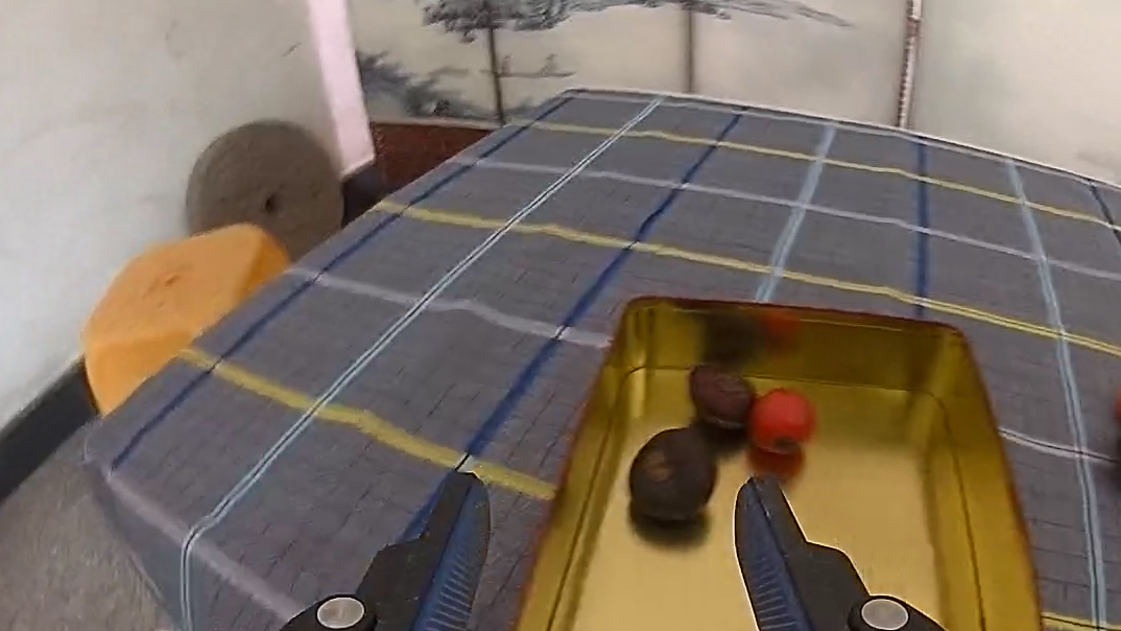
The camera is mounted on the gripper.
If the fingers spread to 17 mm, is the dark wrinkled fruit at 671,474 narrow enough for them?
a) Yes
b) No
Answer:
b
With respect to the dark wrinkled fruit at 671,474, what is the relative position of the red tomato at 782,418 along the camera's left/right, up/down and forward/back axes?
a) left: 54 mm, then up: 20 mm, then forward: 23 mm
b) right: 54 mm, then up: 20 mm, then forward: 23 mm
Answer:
b
